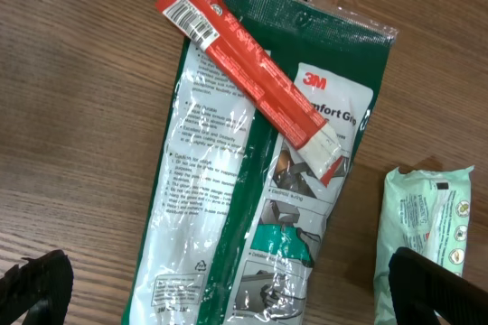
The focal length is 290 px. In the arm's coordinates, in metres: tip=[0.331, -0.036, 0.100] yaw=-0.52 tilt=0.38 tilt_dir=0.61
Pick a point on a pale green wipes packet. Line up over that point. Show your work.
Pale green wipes packet: pixel (424, 218)
Going straight down, the gripper lands at: (210, 196)
Error right in the picture ≈ 0.149 m
Error up in the picture ≈ -0.017 m
Picture right, in the arm's axes = (cos(yaw), sin(yaw)) = (cos(-0.52), sin(-0.52)) = (0.868, -0.497)
Picture up, in the arm's axes = (-sin(yaw), cos(yaw)) = (0.497, 0.868)
Move = error right × picture right + error up × picture up = 0.149 × (0.868, -0.497) + (-0.017) × (0.497, 0.868) = (0.121, -0.089) m
Target = tip + move = (0.331, -0.036) + (0.121, -0.089) = (0.452, -0.125) m
Distance to move = √(0.121² + (-0.089)²) = 0.150 m
Lined up already (within 0.02 m)? 0.150 ≥ 0.02, so no
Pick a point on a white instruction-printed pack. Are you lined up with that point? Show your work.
White instruction-printed pack: pixel (243, 203)
Going straight down, the gripper lands at: (210, 196)
Error right in the picture ≈ 0.023 m
Error up in the picture ≈ -0.005 m
Picture right, in the arm's axes = (cos(yaw), sin(yaw)) = (cos(-0.52), sin(-0.52)) = (0.868, -0.497)
Picture up, in the arm's axes = (-sin(yaw), cos(yaw)) = (0.497, 0.868)
Move = error right × picture right + error up × picture up = 0.023 × (0.868, -0.497) + (-0.005) × (0.497, 0.868) = (0.017, -0.016) m
Target = tip + move = (0.331, -0.036) + (0.017, -0.016) = (0.348, -0.052) m
Distance to move = √(0.017² + (-0.016)²) = 0.023 m
Lined up (within 0.02 m)? 0.023 ≥ 0.02, so no
